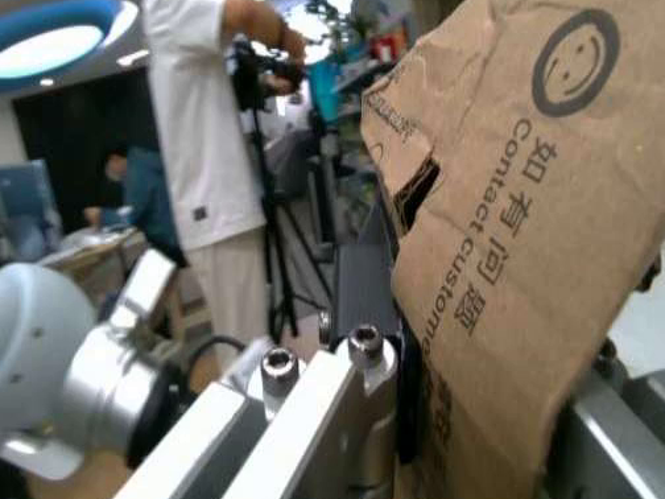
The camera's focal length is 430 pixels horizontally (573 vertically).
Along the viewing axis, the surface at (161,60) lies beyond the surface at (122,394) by 98.1 cm.
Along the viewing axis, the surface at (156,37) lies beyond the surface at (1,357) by 96.0 cm.
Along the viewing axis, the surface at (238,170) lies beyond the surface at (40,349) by 108.6 cm.
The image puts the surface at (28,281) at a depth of 32.0 cm.
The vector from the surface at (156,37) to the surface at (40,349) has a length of 112.9 cm.
